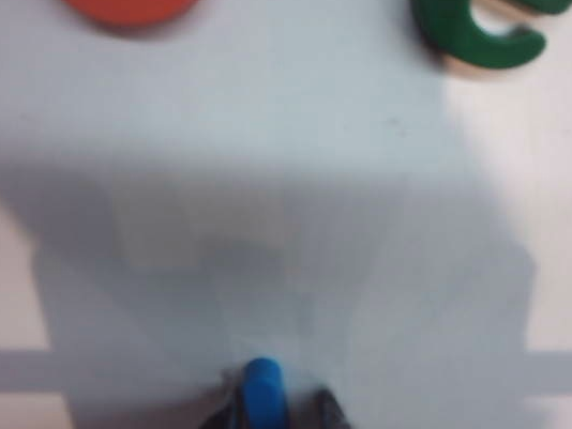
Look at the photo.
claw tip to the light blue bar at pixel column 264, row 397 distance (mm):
16
